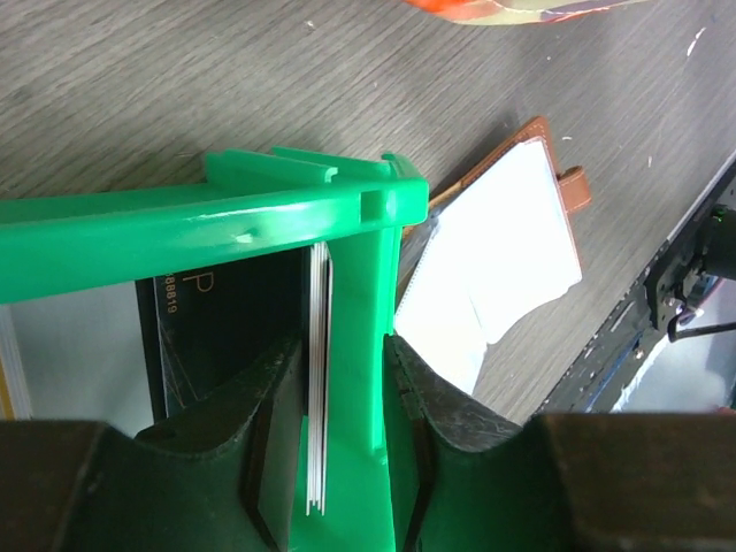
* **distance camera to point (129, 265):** 7.4 cm
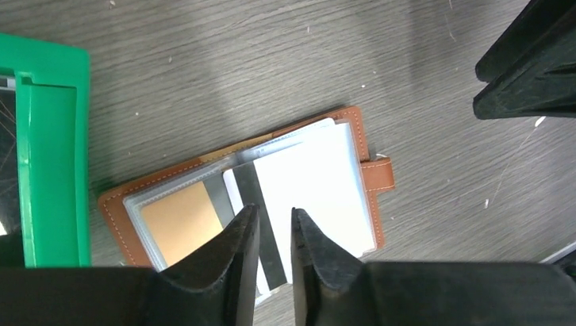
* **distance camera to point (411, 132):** 24.6 cm
